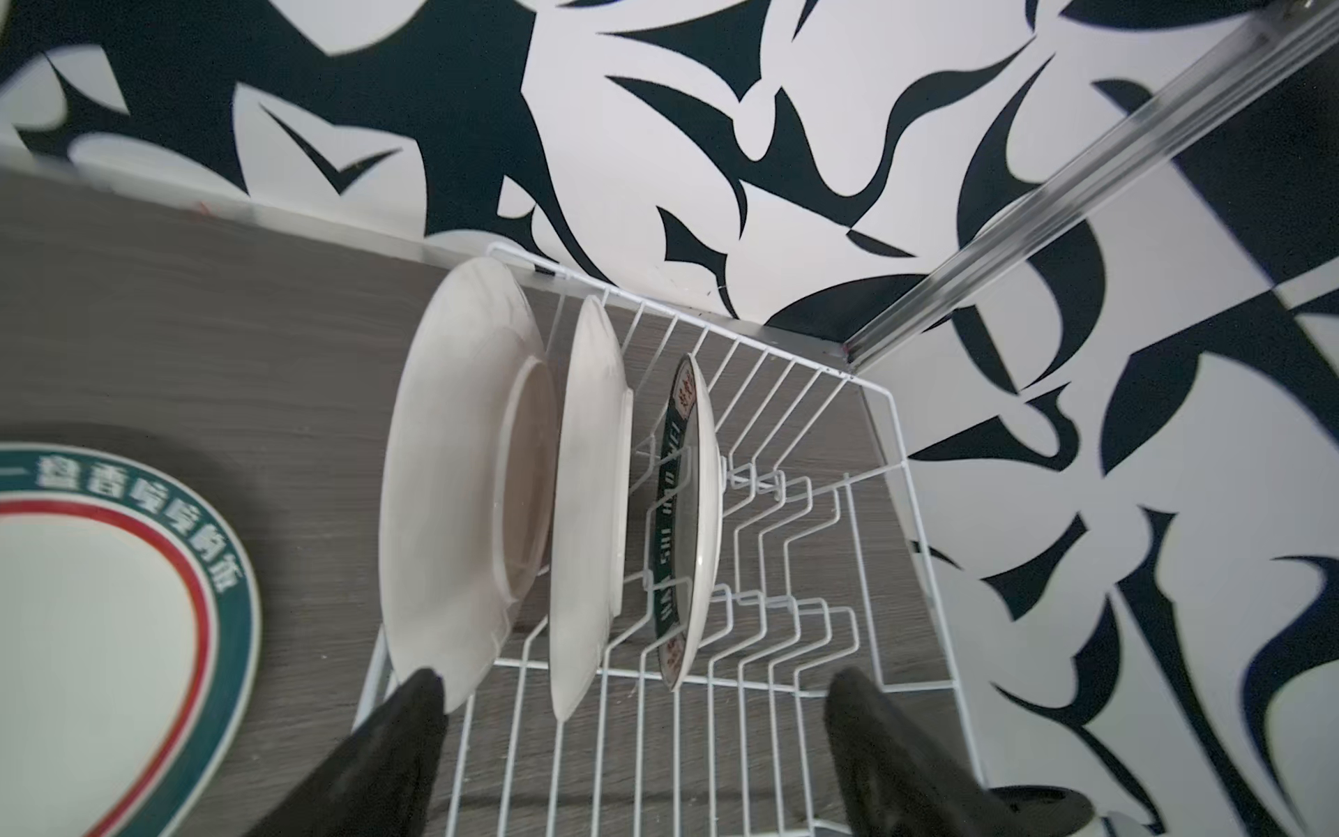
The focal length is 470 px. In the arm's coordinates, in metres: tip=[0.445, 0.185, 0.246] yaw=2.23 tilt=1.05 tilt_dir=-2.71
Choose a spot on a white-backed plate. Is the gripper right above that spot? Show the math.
White-backed plate: at (583, 600)
Where the gripper would land: (553, 710)
Gap right in the picture ≈ 0.004 m
Gap up in the picture ≈ 0.034 m
Picture right, in the arm's axes = (cos(yaw), sin(yaw)) = (cos(2.23), sin(2.23)) = (-0.612, 0.790)
Picture up, in the arm's axes = (-sin(yaw), cos(yaw)) = (-0.790, -0.612)
Move = gap right × picture right + gap up × picture up = 0.004 × (-0.612, 0.790) + 0.034 × (-0.790, -0.612) = (-0.029, -0.018) m
New position = tip + move = (0.445, 0.185) + (-0.029, -0.018) = (0.416, 0.167) m
Length of the move = √((-0.029)² + (-0.018)²) = 0.034 m
Lined up (within 0.02 m)? 0.034 ≥ 0.02, so no
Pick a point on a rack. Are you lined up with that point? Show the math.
Rack: at (764, 681)
Where the gripper would land: (553, 710)
Gap right in the picture ≈ 0.188 m
Gap up in the picture ≈ 0.024 m
Picture right, in the arm's axes = (cos(yaw), sin(yaw)) = (cos(2.23), sin(2.23)) = (-0.612, 0.790)
Picture up, in the arm's axes = (-sin(yaw), cos(yaw)) = (-0.790, -0.612)
Move = gap right × picture right + gap up × picture up = 0.188 × (-0.612, 0.790) + 0.024 × (-0.790, -0.612) = (-0.134, 0.134) m
New position = tip + move = (0.445, 0.185) + (-0.134, 0.134) = (0.311, 0.319) m
Length of the move = √((-0.134)² + 0.134²) = 0.190 m
Lined up (within 0.02 m)? 0.190 ≥ 0.02, so no
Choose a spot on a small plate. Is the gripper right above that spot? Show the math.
Small plate: at (127, 582)
Where the gripper would land: (553, 710)
Gap right in the picture ≈ -0.194 m
Gap up in the picture ≈ 0.049 m
Picture right, in the arm's axes = (cos(yaw), sin(yaw)) = (cos(2.23), sin(2.23)) = (-0.612, 0.790)
Picture up, in the arm's axes = (-sin(yaw), cos(yaw)) = (-0.790, -0.612)
Move = gap right × picture right + gap up × picture up = -0.194 × (-0.612, 0.790) + 0.049 × (-0.790, -0.612) = (0.080, -0.183) m
New position = tip + move = (0.445, 0.185) + (0.080, -0.183) = (0.525, 0.002) m
Length of the move = √(0.080² + (-0.183)²) = 0.200 m
Lined up (within 0.02 m)? 0.200 ≥ 0.02, so no
